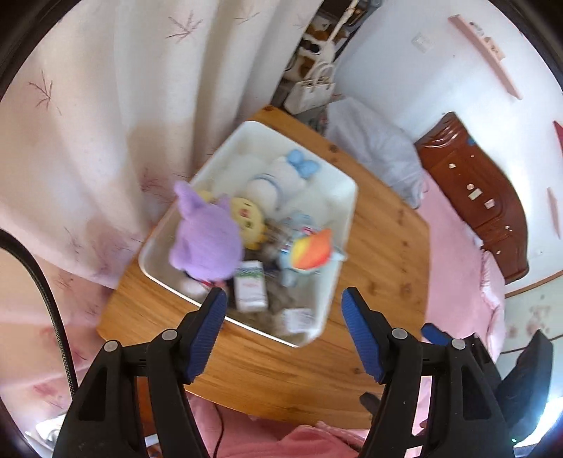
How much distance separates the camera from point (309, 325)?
25.1 cm.
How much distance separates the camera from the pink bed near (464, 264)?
87.9 cm.
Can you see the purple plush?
Yes.
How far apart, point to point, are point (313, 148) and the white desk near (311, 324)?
No white desk in view.
